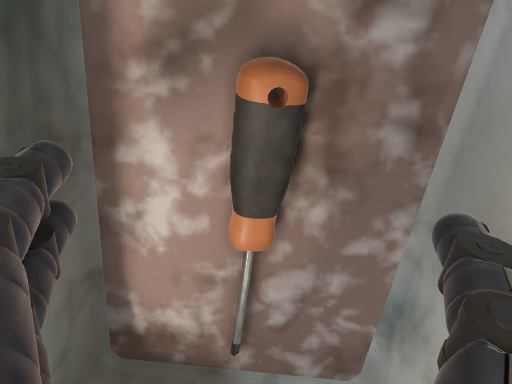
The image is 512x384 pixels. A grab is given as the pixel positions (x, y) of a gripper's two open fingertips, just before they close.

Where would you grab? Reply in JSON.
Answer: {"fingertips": [[210, 150], [311, 166]]}

